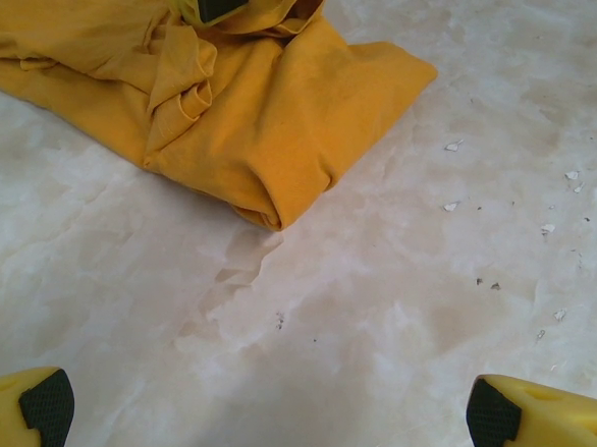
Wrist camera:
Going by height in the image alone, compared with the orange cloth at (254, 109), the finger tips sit lower.
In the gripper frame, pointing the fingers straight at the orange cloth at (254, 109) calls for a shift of 9 mm left and 40 mm up.
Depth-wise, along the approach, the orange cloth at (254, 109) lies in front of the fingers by 181 mm.
